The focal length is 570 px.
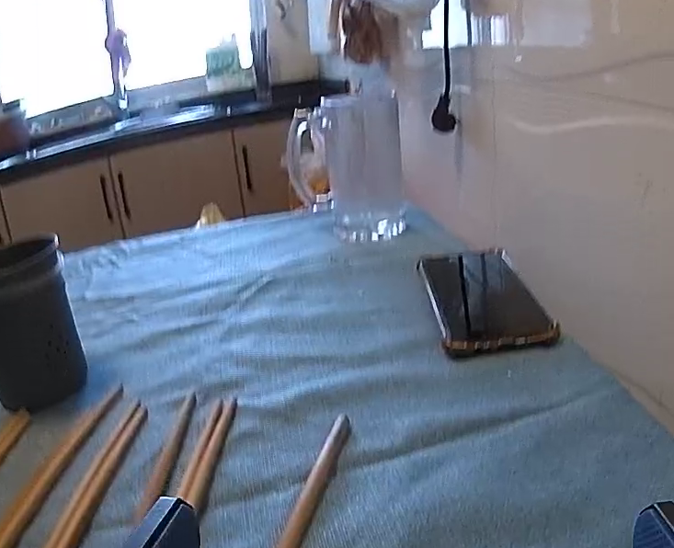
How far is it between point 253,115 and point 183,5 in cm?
81.9

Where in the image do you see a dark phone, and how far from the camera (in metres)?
(487, 302), 0.402 metres

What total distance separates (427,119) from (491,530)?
82.7cm

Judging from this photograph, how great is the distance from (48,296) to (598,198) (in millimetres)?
469

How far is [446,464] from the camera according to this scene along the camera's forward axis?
0.258m

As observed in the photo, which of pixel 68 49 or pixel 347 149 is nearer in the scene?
pixel 347 149

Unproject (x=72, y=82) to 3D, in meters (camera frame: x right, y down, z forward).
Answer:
(-1.067, -0.781, 1.992)

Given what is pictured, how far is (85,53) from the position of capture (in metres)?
1.966

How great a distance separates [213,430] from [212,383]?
56mm

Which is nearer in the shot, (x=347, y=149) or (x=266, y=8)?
(x=347, y=149)

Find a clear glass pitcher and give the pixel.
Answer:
[366, 168]

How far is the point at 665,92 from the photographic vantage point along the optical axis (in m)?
0.371

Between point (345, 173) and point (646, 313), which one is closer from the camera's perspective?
point (646, 313)

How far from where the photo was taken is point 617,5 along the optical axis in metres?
0.403

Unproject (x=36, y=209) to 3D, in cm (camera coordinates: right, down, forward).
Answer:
(-90.0, -21.5, 151.3)

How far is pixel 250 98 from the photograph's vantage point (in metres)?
1.943

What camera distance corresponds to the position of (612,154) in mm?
455

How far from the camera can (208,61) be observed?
2023 millimetres

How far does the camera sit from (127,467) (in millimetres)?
284
